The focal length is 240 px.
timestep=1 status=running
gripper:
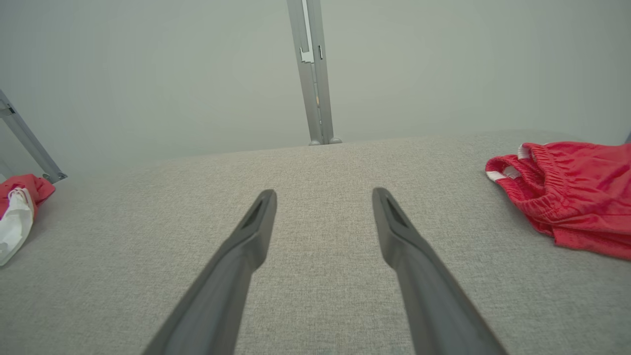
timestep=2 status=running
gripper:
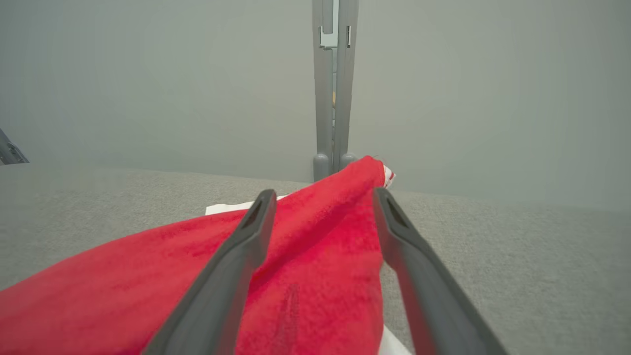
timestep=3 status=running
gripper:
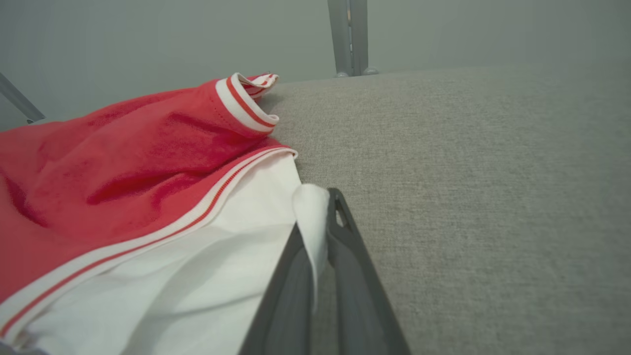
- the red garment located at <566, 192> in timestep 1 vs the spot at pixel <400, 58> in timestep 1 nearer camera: the red garment located at <566, 192> in timestep 1
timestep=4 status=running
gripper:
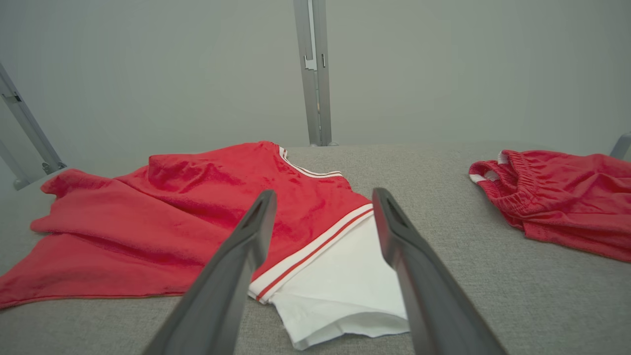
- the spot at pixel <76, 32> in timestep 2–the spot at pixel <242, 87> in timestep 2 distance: 37.1 cm
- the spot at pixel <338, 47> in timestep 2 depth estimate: 44.9 cm
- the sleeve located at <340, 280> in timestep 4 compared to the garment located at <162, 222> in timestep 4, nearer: the sleeve
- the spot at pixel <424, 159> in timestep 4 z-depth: 39.1 cm
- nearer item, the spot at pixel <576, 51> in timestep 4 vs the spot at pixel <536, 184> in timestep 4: the spot at pixel <536, 184> in timestep 4
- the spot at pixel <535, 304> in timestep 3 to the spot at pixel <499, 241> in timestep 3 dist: 2.7 cm
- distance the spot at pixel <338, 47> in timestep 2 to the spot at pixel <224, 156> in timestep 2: 37.6 cm
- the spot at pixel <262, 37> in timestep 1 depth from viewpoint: 61.8 cm
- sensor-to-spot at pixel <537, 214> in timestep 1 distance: 21.0 cm
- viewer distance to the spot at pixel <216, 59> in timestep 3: 56.6 cm
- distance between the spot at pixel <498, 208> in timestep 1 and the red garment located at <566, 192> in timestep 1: 5.8 cm
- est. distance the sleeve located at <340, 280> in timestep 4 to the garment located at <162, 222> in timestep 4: 19.6 cm
